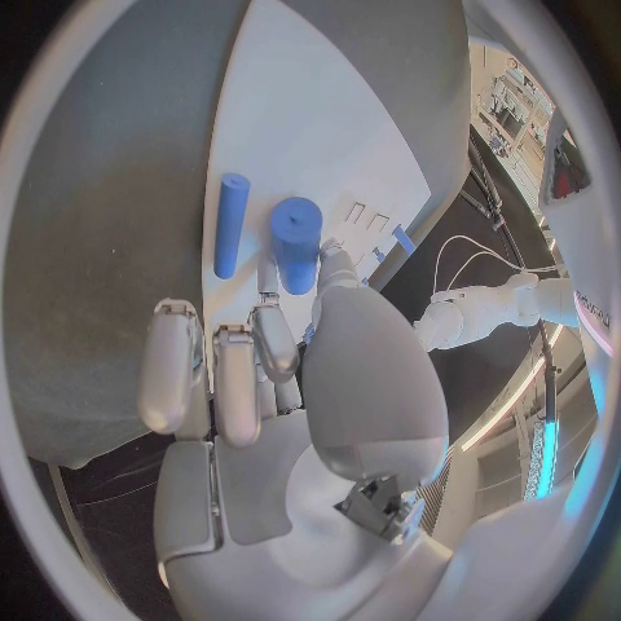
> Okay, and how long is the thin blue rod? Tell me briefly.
49 millimeters end to end.
